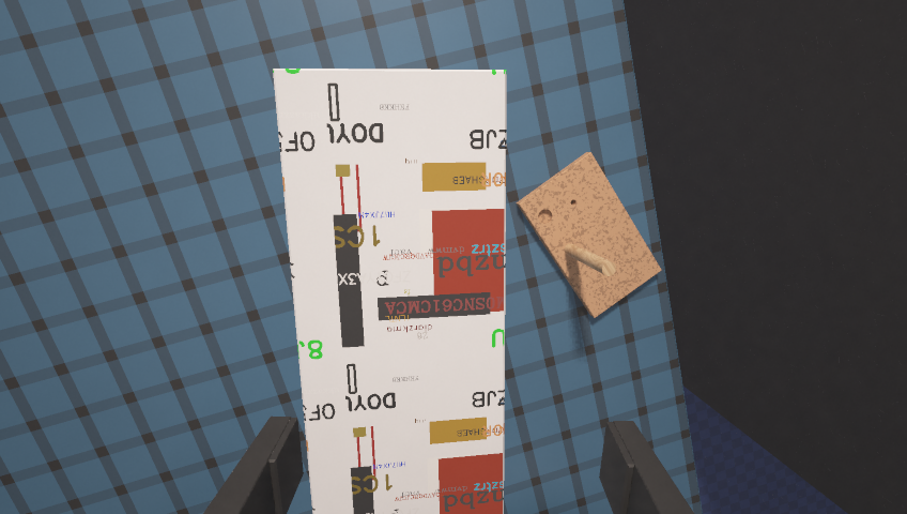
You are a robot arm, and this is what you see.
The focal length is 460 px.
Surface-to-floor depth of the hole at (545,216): 4 mm
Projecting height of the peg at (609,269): 64 mm
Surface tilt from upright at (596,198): 90°
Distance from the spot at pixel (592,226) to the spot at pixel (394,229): 204 mm
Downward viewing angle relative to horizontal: 76°
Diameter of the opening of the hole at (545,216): 11 mm
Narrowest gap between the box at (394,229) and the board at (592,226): 44 mm
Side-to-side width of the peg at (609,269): 9 mm
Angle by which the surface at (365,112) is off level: 0°
